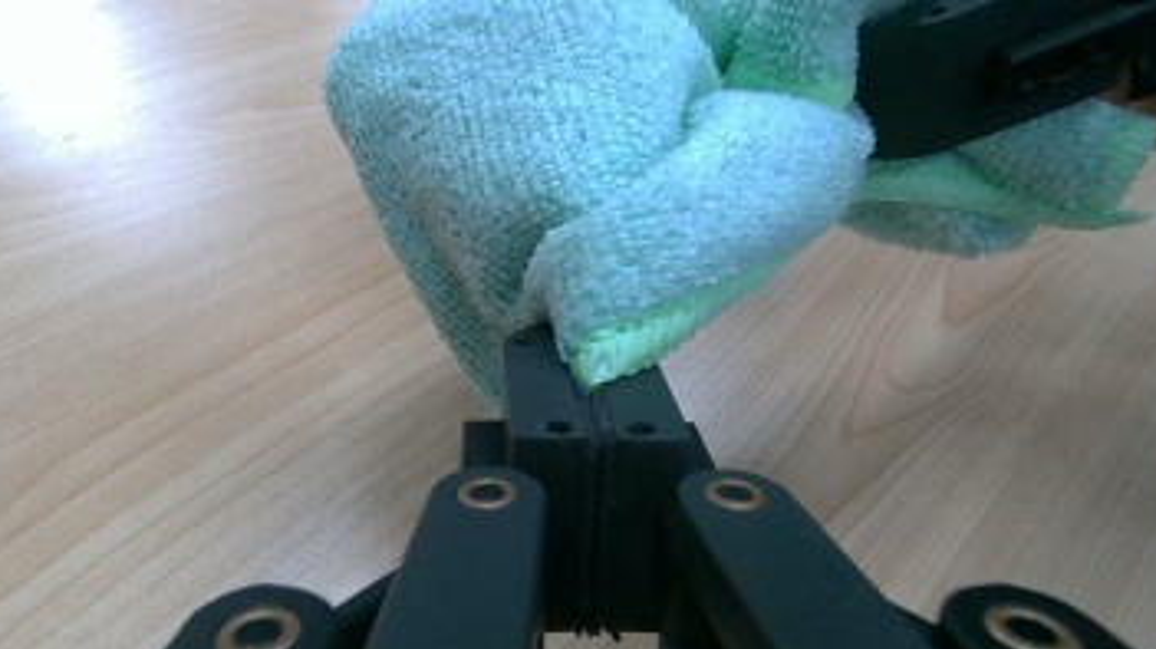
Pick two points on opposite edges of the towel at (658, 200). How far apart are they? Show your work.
Actual size ~ 13.1 cm
Endpoints: (373, 200), (1121, 200)
Size in pixels = 1121 - 373 = 748 px
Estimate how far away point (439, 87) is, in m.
0.103
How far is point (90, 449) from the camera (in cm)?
17.6
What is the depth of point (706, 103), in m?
0.101
